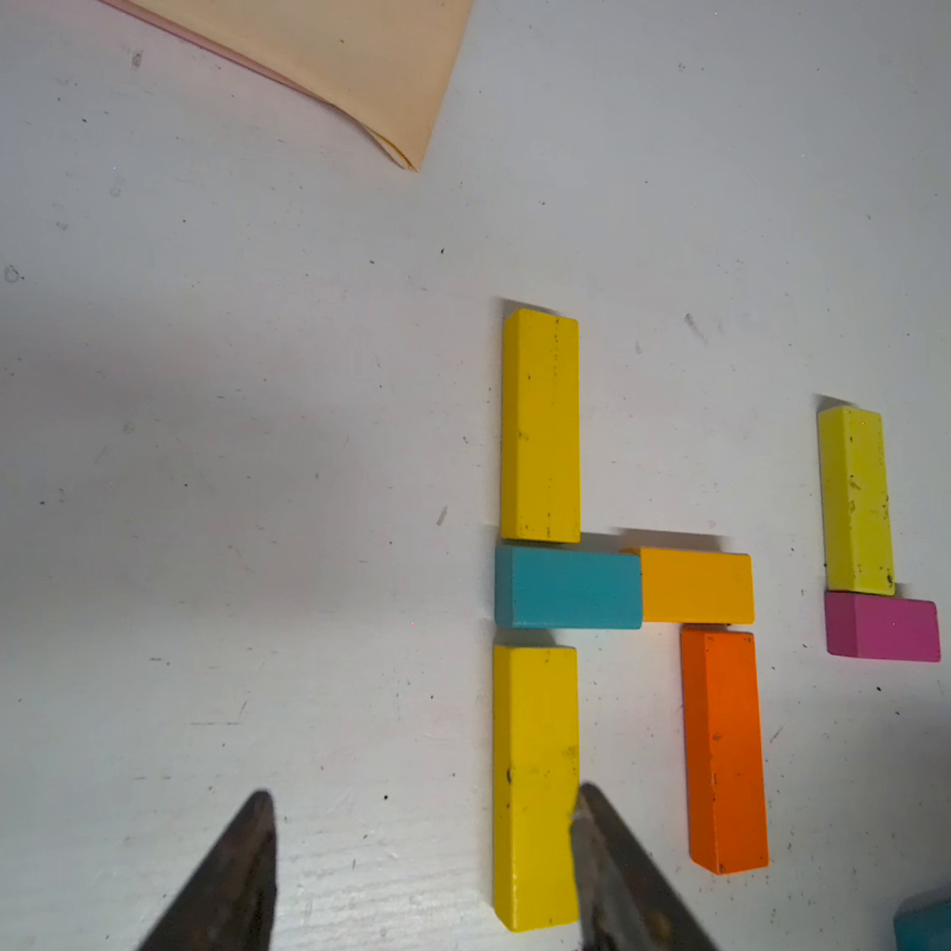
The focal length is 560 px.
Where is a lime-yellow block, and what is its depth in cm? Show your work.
Pixel: (855, 493)
Endpoints: (850, 406), (861, 592)
Size in the image = √((861 - 850)² + (592 - 406)²) = 186 px
Real size ≈ 8.9 cm
Depth = focal length × real size / size in the image = 560 × 8.9 / 186 = 26.8 cm
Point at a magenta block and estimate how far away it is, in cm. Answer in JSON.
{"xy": [871, 626], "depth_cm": 27.2}
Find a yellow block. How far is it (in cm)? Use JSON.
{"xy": [536, 675], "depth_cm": 21.2}
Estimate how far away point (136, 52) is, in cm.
21.4
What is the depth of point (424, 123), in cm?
23.6
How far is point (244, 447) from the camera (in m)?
0.205
